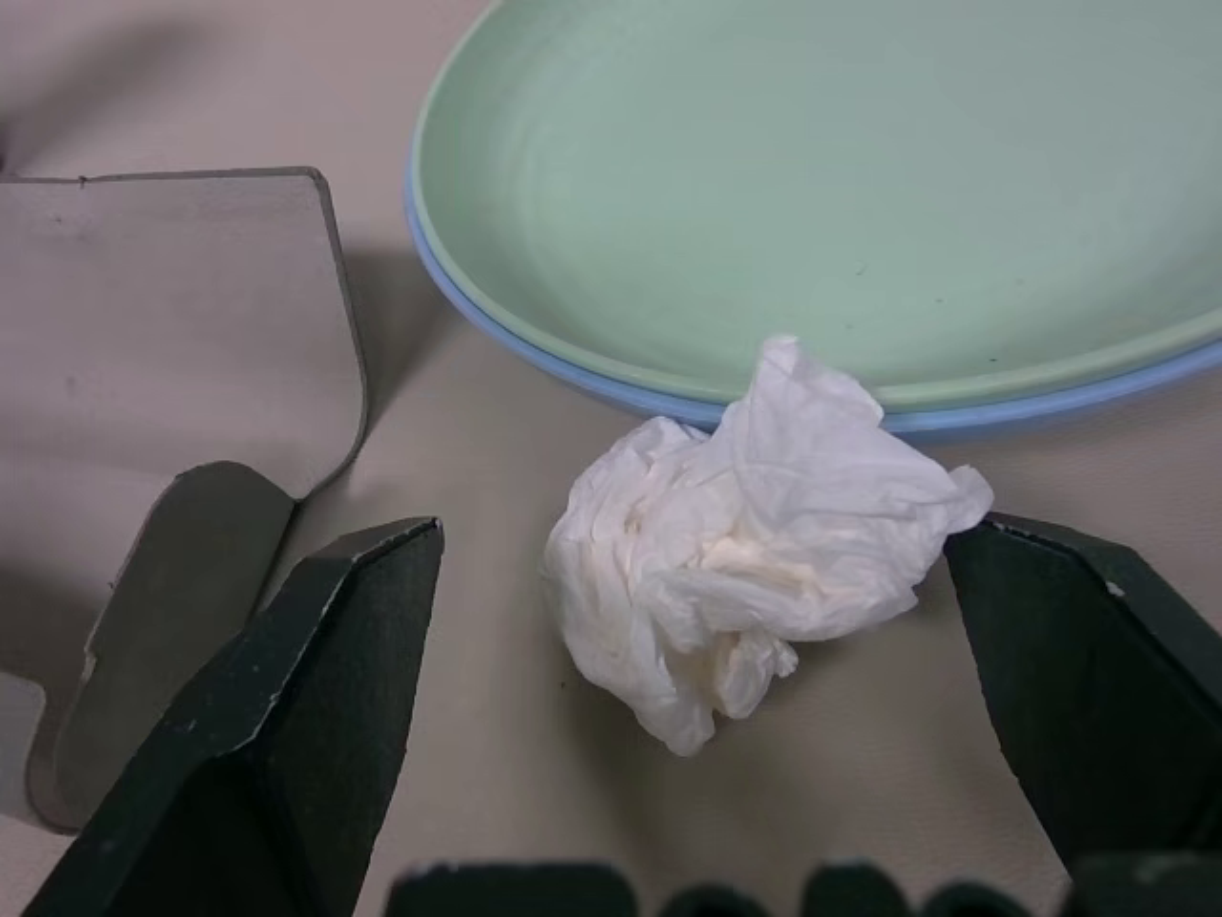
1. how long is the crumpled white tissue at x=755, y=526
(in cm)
Roughly 5.1 cm.
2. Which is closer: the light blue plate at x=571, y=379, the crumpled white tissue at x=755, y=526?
The crumpled white tissue.
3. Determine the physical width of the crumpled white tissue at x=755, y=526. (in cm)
Roughly 3.4 cm.
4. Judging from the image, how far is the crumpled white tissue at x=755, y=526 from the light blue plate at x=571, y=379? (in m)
Roughly 0.039 m.
